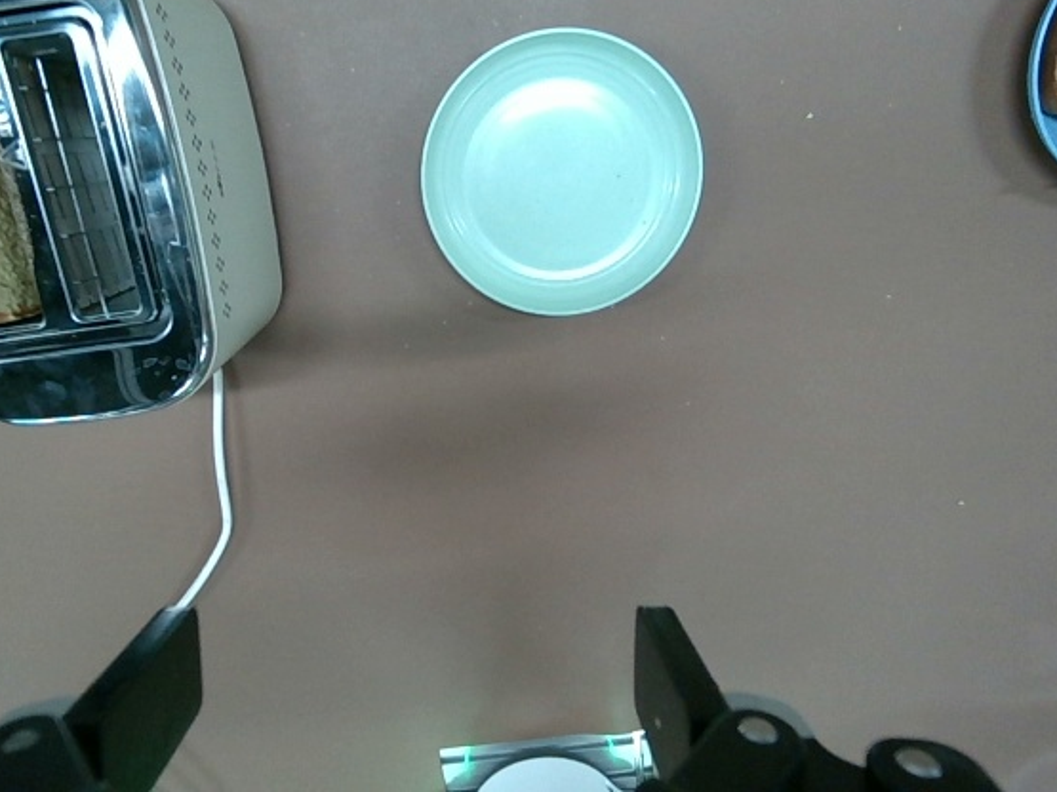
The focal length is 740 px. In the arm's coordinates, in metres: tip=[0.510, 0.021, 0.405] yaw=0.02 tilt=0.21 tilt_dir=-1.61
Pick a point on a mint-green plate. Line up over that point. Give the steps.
Mint-green plate: at (564, 145)
Where the gripper would land: (457, 273)
Offset right in the picture ~ 0.079 m
Offset up in the picture ~ 0.087 m
Picture right, in the arm's axes = (cos(yaw), sin(yaw)) = (cos(0.02), sin(0.02)) = (1.000, 0.020)
Picture up, in the arm's axes = (-sin(yaw), cos(yaw)) = (-0.020, 1.000)
Move = offset right * picture right + offset up * picture up = 0.079 * (1.000, 0.020) + 0.087 * (-0.020, 1.000) = (0.077, 0.089) m
Target = tip + move = (0.510, 0.021) + (0.077, 0.089) = (0.587, 0.110) m
Distance to move = sqrt(0.077**2 + 0.089**2) = 0.118 m
Lined up before moving (within 0.02 m)? 0.118 >= 0.02, so no
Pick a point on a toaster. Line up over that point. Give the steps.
Toaster: at (103, 73)
Where the gripper would land: (457, 273)
Offset right in the picture ~ -0.163 m
Offset up in the picture ~ 0.133 m
Picture right, in the arm's axes = (cos(yaw), sin(yaw)) = (cos(0.02), sin(0.02)) = (1.000, 0.020)
Picture up, in the arm's axes = (-sin(yaw), cos(yaw)) = (-0.020, 1.000)
Move = offset right * picture right + offset up * picture up = -0.163 * (1.000, 0.020) + 0.133 * (-0.020, 1.000) = (-0.166, 0.130) m
Target = tip + move = (0.510, 0.021) + (-0.166, 0.130) = (0.344, 0.151) m
Distance to move = sqrt((-0.166)**2 + 0.130**2) = 0.211 m
Lined up before moving (within 0.02 m)? 0.211 >= 0.02, so no
